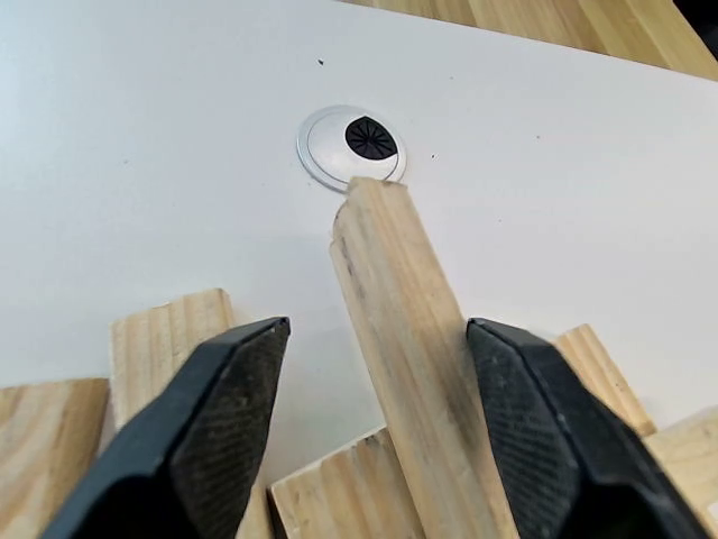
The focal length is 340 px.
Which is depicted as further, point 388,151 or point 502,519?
point 388,151

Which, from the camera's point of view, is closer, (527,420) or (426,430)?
(527,420)

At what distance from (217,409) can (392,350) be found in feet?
0.190

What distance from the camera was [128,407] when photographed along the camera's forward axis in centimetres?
10.6

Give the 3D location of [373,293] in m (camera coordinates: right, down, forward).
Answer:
(0.001, -0.001, 0.116)

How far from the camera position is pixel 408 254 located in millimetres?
114

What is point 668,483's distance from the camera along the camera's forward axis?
53 millimetres

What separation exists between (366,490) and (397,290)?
6.4 centimetres

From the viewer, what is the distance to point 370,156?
192 mm

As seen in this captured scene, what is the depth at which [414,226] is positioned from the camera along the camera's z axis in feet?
0.398

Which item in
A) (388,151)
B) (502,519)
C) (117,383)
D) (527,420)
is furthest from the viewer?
(388,151)

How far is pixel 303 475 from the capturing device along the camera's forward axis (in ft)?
0.348

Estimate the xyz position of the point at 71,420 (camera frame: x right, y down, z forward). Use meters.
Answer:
(-0.090, 0.038, 0.102)

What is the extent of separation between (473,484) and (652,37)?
0.503m

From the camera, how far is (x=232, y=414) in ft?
0.216

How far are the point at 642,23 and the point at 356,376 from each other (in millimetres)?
502

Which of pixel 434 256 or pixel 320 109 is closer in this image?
pixel 434 256

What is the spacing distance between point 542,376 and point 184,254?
14.2 cm

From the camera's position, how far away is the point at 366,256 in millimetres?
119

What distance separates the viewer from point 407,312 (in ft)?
0.342

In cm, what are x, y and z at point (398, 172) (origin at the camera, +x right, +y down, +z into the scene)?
(1.7, -7.0, 19.2)

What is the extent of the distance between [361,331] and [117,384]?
8.1 centimetres

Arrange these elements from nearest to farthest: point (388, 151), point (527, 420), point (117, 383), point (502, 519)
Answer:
point (527, 420), point (502, 519), point (117, 383), point (388, 151)
